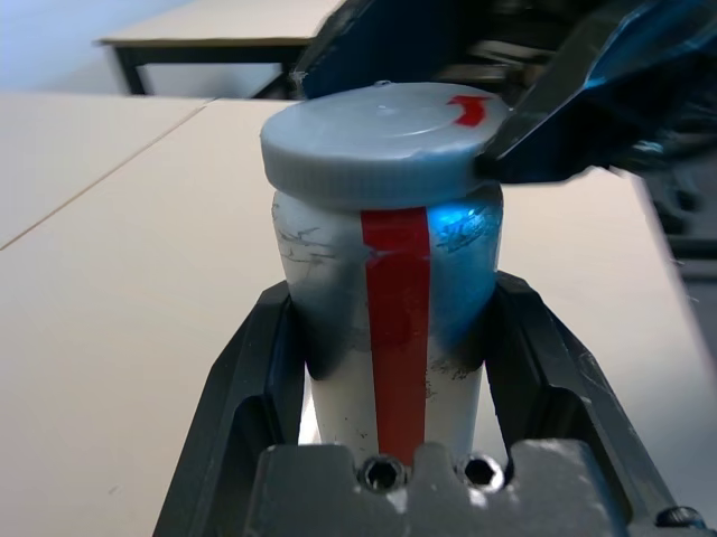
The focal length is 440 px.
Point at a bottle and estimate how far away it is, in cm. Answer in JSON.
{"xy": [387, 324], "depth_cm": 9.3}
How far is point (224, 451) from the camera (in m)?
0.070
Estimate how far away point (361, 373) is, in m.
0.102
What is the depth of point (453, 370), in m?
0.104
